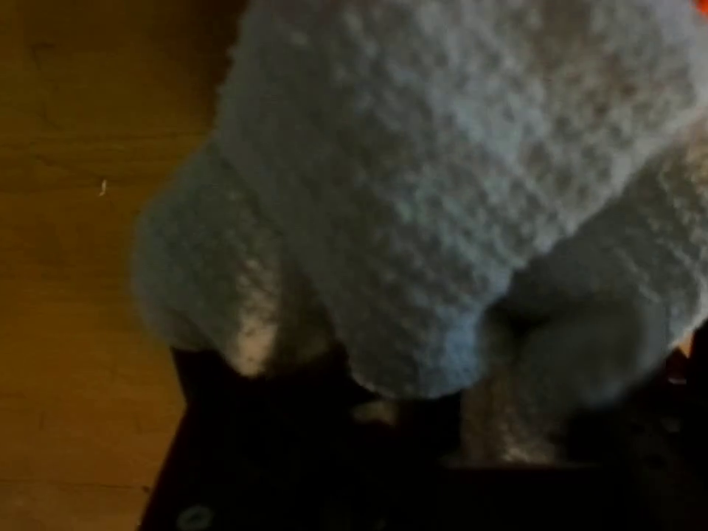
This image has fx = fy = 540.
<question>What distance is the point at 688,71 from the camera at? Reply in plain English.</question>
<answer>The estimated depth of the point at 688,71 from the camera is 8 centimeters.</answer>
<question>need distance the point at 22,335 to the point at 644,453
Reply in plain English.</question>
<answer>As the crow flies, the point at 22,335 to the point at 644,453 is 33 centimeters.</answer>
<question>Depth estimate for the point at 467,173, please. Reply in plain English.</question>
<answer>Looking through the camera, the point at 467,173 is about 8 centimeters away.</answer>
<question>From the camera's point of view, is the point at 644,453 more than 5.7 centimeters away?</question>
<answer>yes</answer>
